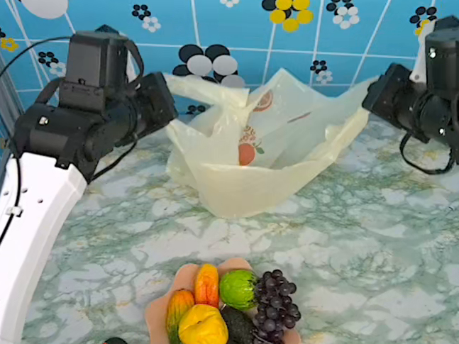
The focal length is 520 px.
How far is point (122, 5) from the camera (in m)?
1.049
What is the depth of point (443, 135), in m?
0.560
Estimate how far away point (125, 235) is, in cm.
104.2
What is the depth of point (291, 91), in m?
0.794
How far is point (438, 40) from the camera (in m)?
0.526
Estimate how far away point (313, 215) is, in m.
1.062
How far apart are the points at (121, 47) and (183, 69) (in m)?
0.615
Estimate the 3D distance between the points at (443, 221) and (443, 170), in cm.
50.8
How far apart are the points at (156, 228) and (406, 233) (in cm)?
49.9
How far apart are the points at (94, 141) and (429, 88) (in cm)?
35.4
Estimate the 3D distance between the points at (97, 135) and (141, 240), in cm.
54.2
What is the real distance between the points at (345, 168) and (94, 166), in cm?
71.0
